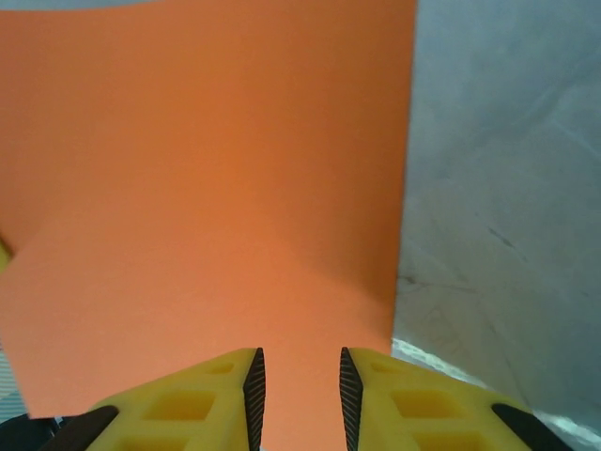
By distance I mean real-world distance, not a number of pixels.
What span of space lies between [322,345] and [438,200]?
2.43 inches

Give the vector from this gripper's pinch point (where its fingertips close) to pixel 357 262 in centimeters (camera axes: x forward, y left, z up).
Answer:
(0.1, -1.4, 2.6)

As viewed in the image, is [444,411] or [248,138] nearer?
[444,411]

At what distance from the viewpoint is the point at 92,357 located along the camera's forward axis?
163 mm

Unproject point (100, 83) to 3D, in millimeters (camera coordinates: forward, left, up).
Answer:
(106, 57, 42)

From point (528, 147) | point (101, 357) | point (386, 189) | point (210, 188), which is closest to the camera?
point (528, 147)

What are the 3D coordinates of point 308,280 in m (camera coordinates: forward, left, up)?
(0.105, -0.004, -0.015)

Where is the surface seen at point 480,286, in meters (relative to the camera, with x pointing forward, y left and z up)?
(0.073, -0.037, -0.012)

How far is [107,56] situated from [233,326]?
0.090m

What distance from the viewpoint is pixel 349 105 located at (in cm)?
7.7

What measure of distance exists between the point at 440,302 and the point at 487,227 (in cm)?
2.2

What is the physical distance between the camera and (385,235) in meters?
0.085

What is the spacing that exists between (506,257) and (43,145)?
0.462 ft

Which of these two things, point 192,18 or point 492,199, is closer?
point 492,199

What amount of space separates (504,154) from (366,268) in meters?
0.042

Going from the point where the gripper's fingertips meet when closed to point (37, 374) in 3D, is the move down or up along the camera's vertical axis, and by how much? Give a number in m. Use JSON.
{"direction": "down", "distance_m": 0.038}

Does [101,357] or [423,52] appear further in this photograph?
[101,357]

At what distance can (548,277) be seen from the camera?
0.064 m

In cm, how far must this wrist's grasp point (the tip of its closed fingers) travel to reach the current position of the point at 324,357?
2.5

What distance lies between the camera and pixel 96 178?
122 millimetres

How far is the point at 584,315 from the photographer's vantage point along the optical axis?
0.062 metres

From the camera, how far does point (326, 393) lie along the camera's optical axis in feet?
0.404

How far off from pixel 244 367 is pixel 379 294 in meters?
0.038

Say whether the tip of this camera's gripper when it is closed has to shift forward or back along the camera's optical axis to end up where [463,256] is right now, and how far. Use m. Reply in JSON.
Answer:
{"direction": "back", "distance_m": 0.019}

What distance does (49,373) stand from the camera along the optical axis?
0.178 m

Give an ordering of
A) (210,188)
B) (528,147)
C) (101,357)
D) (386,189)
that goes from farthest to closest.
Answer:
(101,357)
(210,188)
(386,189)
(528,147)

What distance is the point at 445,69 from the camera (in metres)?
0.062
